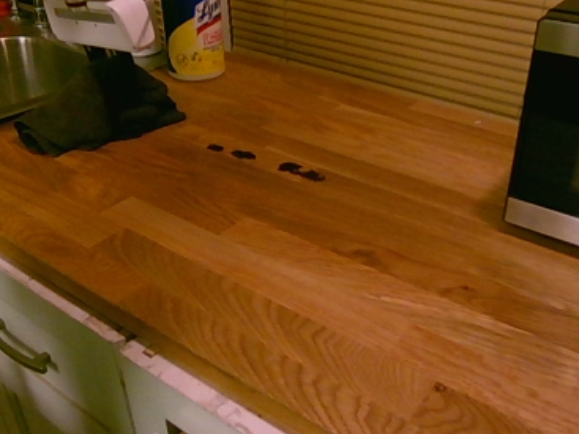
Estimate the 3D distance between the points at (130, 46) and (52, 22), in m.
0.174
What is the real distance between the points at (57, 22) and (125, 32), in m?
0.164
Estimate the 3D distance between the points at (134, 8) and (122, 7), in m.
0.018
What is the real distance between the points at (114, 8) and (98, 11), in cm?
5.4
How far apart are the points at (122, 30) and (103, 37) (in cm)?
5.2
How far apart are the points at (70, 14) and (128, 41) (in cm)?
12.6
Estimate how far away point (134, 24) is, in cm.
82.3
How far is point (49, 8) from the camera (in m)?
0.910
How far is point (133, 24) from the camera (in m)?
0.821
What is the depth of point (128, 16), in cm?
81.5
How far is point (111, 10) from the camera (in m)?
0.809
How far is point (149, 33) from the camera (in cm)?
84.2
